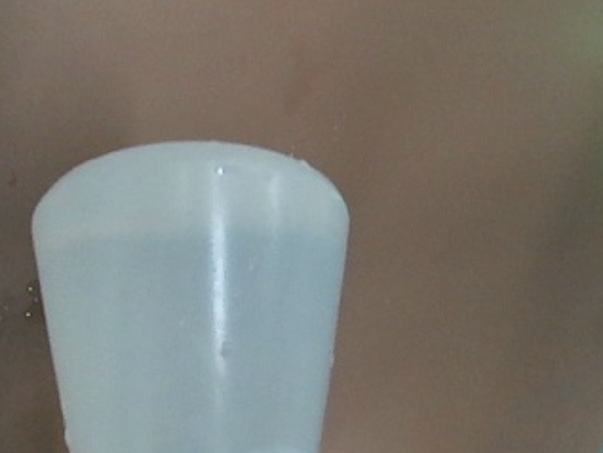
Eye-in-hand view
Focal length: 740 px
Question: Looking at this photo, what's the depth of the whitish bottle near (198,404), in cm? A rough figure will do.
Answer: 12 centimetres

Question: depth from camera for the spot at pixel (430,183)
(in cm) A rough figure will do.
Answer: 48 centimetres

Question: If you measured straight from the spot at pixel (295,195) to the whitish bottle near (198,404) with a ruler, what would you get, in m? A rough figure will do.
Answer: 0.04 metres

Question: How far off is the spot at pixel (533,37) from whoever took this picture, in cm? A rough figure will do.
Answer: 47 centimetres

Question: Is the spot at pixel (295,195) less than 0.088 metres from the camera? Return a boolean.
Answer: false

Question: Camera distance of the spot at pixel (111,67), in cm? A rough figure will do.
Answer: 32 centimetres

